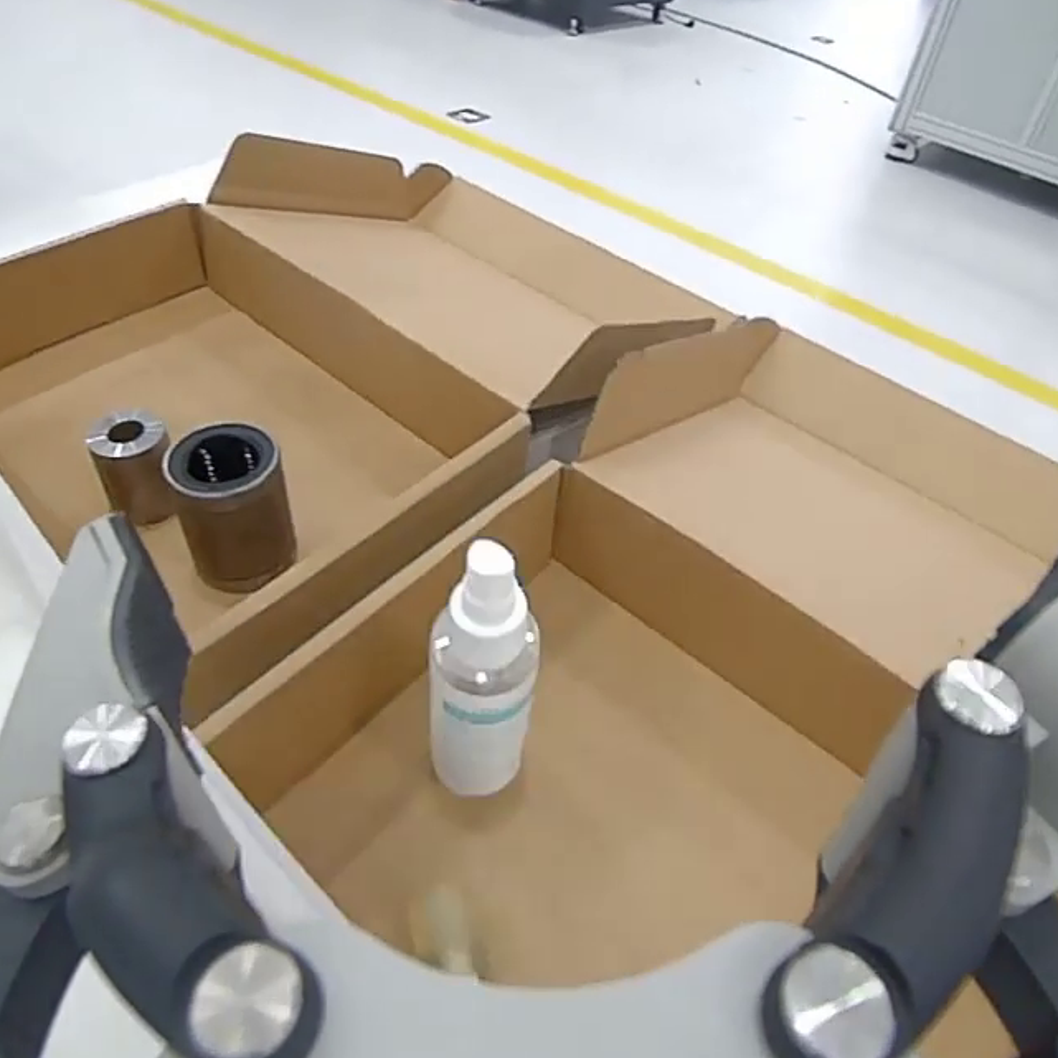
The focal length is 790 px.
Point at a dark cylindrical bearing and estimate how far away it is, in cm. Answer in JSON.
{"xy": [226, 469], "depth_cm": 38.4}
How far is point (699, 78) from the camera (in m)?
2.819
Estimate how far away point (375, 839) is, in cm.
31.7
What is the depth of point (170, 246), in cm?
53.8
